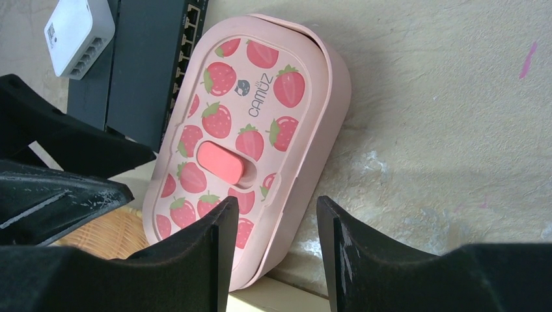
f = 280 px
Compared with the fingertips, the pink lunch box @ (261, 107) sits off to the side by 1.0 cm left.
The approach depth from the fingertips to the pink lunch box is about 6.1 cm.
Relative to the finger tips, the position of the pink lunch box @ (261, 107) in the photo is higher.
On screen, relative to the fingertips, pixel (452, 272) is lower.
